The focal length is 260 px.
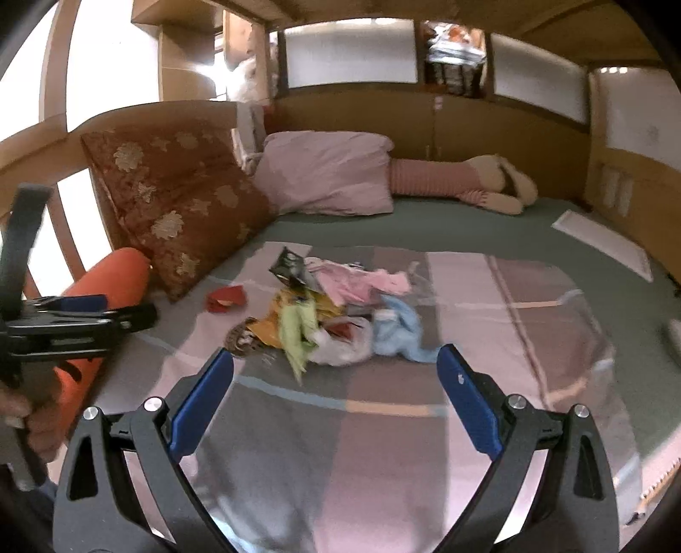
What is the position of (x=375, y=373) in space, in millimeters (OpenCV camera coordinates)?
(49, 125, 322)

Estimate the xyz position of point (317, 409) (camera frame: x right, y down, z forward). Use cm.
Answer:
(-2.3, 15.7, 28.0)

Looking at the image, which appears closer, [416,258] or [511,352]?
[511,352]

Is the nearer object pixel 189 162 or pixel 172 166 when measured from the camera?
pixel 172 166

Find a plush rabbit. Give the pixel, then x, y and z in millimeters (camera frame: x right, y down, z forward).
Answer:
[477, 183], at (547, -364, 876)

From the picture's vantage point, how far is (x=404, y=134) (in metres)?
1.144

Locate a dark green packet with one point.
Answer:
(290, 264)

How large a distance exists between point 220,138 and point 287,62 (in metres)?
0.860

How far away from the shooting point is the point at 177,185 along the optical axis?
0.494 meters

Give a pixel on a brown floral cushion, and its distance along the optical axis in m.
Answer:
[179, 204], 0.490 m

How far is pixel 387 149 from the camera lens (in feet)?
3.080

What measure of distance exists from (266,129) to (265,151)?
0.351 metres

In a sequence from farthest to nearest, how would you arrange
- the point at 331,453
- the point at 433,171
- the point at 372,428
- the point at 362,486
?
1. the point at 433,171
2. the point at 372,428
3. the point at 331,453
4. the point at 362,486

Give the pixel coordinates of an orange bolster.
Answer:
(107, 277)

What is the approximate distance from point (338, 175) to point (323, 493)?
2.743ft

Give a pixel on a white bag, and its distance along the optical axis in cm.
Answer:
(341, 349), 30.1 cm

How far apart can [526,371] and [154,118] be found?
940 mm

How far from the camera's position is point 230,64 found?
1.069m

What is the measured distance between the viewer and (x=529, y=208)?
34.89 inches

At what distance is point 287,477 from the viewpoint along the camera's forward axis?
0.206 meters

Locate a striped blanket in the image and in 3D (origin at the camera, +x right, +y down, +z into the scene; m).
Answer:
[383,447], at (0.049, 0.182, 0.233)

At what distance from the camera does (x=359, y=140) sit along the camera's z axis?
0.930 m

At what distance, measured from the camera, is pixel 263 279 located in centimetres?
51.9
